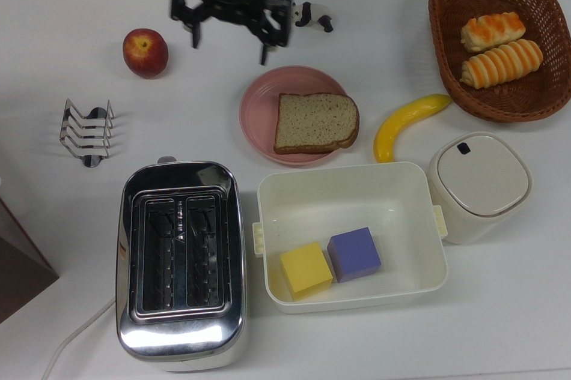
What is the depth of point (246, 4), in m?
0.62
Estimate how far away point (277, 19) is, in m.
0.63
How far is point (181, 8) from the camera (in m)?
0.67
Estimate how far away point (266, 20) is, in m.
0.66
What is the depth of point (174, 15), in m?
0.66
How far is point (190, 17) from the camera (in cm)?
66.1
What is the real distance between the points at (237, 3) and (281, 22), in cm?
6.3
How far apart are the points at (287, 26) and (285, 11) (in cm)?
2.4
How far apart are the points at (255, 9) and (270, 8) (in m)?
0.02
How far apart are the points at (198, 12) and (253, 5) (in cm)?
7.3
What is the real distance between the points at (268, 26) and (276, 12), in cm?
3.9
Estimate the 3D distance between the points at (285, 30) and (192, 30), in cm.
12.5
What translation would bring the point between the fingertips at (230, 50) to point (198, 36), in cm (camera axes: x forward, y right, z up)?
-1.0, -4.1, 1.7
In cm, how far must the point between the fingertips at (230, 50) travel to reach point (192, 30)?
5.8
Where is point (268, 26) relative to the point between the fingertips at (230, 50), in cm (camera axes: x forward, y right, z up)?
-4.1, 5.3, 2.1
